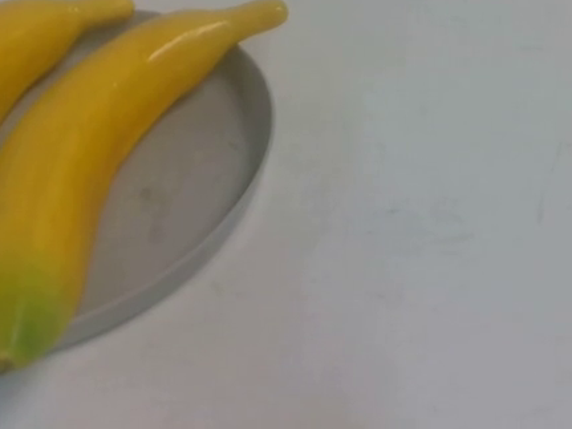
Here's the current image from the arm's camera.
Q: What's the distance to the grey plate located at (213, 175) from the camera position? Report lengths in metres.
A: 0.329
